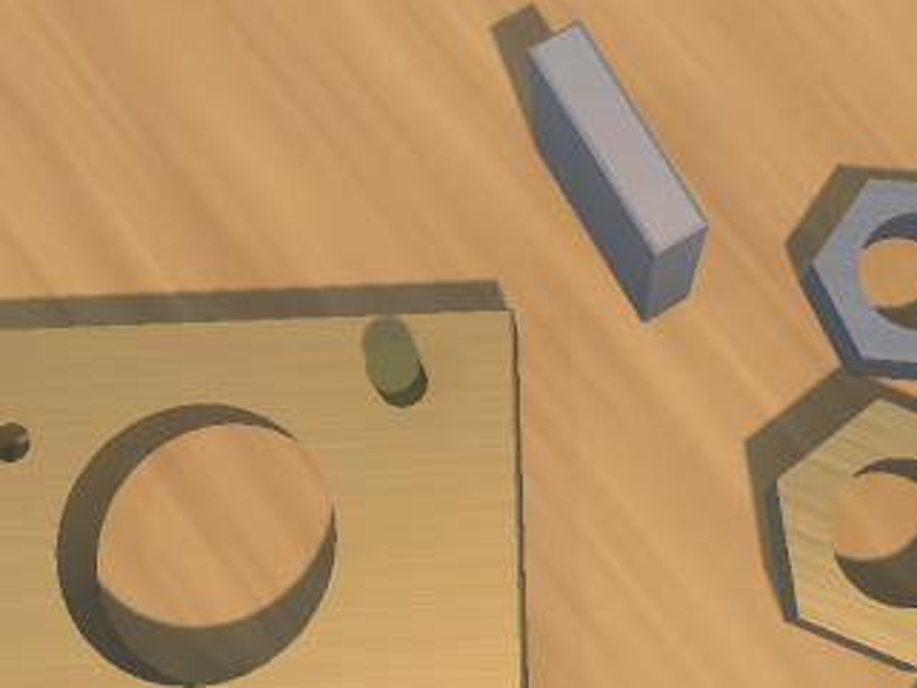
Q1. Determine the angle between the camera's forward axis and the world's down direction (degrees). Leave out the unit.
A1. 12

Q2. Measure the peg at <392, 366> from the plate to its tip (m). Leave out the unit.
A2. 0.015

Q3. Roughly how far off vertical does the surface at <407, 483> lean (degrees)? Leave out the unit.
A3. 90

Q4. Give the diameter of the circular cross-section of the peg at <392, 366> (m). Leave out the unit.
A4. 0.008

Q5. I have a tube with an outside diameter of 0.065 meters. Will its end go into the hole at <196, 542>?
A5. No.

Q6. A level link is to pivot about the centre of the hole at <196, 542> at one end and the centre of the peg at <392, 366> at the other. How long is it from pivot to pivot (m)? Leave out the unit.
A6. 0.041

